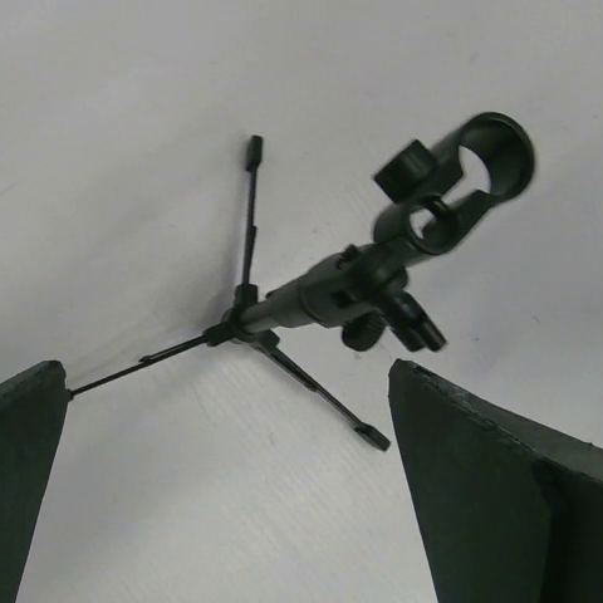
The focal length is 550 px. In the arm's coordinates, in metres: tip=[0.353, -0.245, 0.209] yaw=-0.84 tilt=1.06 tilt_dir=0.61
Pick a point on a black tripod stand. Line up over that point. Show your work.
Black tripod stand: pixel (348, 294)
Spot straight below the gripper: (166, 387)
Error right in the picture ≈ 0.033 m
Error up in the picture ≈ 0.022 m
Picture right, in the arm's axes = (cos(yaw), sin(yaw)) = (cos(-0.84), sin(-0.84)) = (0.667, -0.745)
Picture up, in the arm's axes = (-sin(yaw), cos(yaw)) = (0.745, 0.667)
Move = error right × picture right + error up × picture up = 0.033 × (0.667, -0.745) + 0.022 × (0.745, 0.667) = (0.038, -0.010) m
Target = tip + move = (0.353, -0.245) + (0.038, -0.010) = (0.391, -0.255) m
Length of the move = √(0.038² + (-0.010)²) = 0.039 m
Lined up already (within 0.02 m)? 0.039 ≥ 0.02, so no
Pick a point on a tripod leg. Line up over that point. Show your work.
Tripod leg: pixel (371, 434)
Spot straight below the gripper: (166, 387)
Error right in the picture ≈ 0.130 m
Error up in the picture ≈ -0.028 m
Picture right, in the arm's axes = (cos(yaw), sin(yaw)) = (cos(-0.84), sin(-0.84)) = (0.667, -0.745)
Picture up, in the arm's axes = (-sin(yaw), cos(yaw)) = (0.745, 0.667)
Move = error right × picture right + error up × picture up = 0.130 × (0.667, -0.745) + (-0.028) × (0.745, 0.667) = (0.066, -0.116) m
Target = tip + move = (0.353, -0.245) + (0.066, -0.116) = (0.419, -0.361) m
Length of the move = √(0.066² + (-0.116)²) = 0.133 m
Lined up already (within 0.02 m)? 0.133 ≥ 0.02, so no
